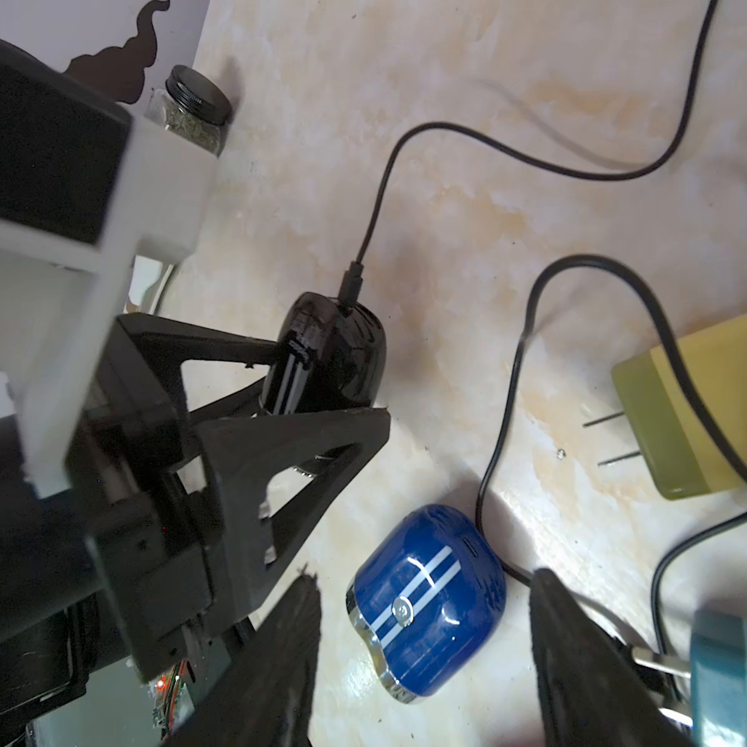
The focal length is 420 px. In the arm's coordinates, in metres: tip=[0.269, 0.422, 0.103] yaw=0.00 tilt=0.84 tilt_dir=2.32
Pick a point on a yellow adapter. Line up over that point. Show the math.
Yellow adapter: at (733, 399)
Going straight down, the gripper lands at: (563, 519)
Error right in the image: about 0.057 m
Error up in the image: about 0.043 m
Image right, in the arm's axes = (cos(yaw), sin(yaw)) = (cos(0.00), sin(0.00)) = (1.000, 0.000)
Image up, in the arm's axes = (-sin(yaw), cos(yaw)) = (0.000, 1.000)
Move = error right * image right + error up * image up = 0.057 * (1.000, 0.000) + 0.043 * (0.000, 1.000) = (0.057, 0.043) m
Goal = tip + move = (0.269, 0.422) + (0.057, 0.043) = (0.326, 0.465) m
Distance to move = sqrt(0.057^2 + 0.043^2) = 0.071 m
Lined up already (within 0.02 m)? 0.071 >= 0.02, so no
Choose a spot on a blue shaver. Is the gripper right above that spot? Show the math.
Blue shaver: at (425, 620)
Going straight down, the gripper lands at: (563, 519)
Error right in the image: about -0.046 m
Error up in the image: about -0.038 m
Image right, in the arm's axes = (cos(yaw), sin(yaw)) = (cos(0.00), sin(0.00)) = (1.000, 0.000)
Image up, in the arm's axes = (-sin(yaw), cos(yaw)) = (0.000, 1.000)
Move = error right * image right + error up * image up = -0.046 * (1.000, 0.000) + (-0.038) * (0.000, 1.000) = (-0.046, -0.038) m
Goal = tip + move = (0.269, 0.422) + (-0.046, -0.038) = (0.223, 0.384) m
Distance to move = sqrt((-0.046)^2 + (-0.038)^2) = 0.060 m
Lined up (within 0.02 m)? 0.060 >= 0.02, so no
